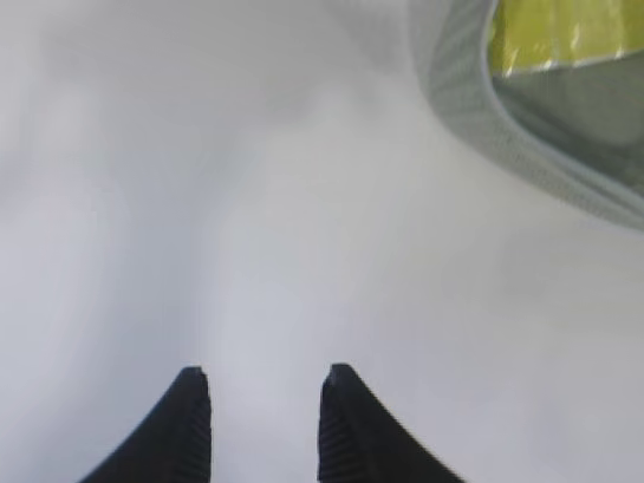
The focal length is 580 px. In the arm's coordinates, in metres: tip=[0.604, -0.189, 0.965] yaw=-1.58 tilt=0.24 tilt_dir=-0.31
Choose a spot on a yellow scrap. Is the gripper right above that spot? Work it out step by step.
Yellow scrap: pixel (561, 28)
Spot straight below the gripper: (231, 245)
Error right in the image ≈ 0.159 m
Error up in the image ≈ 0.103 m
Image right, in the arm's axes = (cos(yaw), sin(yaw)) = (cos(-1.58), sin(-1.58)) = (-0.009, -1.000)
Image up, in the arm's axes = (-sin(yaw), cos(yaw)) = (1.000, -0.009)
Move = error right × image right + error up × image up = 0.159 × (-0.009, -1.000) + 0.103 × (1.000, -0.009) = (0.102, -0.160) m
Goal = tip + move = (0.604, -0.189) + (0.102, -0.160) = (0.706, -0.349) m
Length of the move = √(0.102² + (-0.160)²) = 0.190 m
Lined up (within 0.02 m)? 0.190 ≥ 0.02, so no
